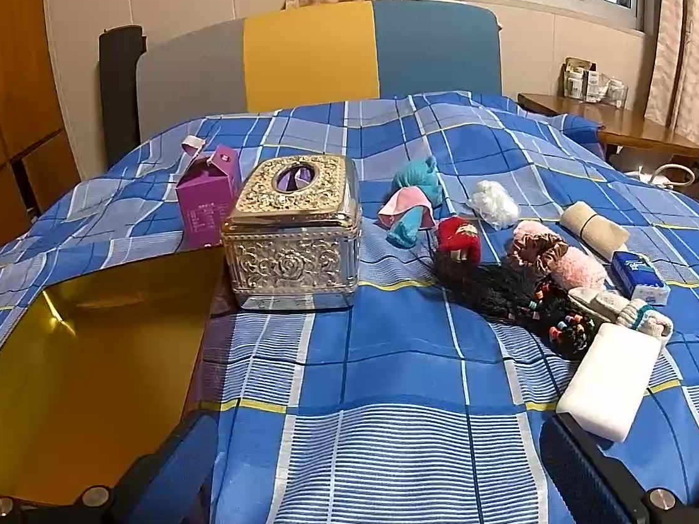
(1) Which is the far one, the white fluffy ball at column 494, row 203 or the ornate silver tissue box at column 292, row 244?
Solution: The white fluffy ball.
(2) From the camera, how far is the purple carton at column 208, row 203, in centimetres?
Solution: 36.0 centimetres.
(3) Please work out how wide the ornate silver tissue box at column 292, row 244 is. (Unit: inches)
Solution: 4.6 inches.
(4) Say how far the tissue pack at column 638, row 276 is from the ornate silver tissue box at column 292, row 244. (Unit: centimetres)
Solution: 36.5 centimetres.
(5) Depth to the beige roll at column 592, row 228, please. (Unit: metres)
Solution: 0.448 metres.
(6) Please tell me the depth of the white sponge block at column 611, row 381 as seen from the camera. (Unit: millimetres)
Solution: 241 millimetres.
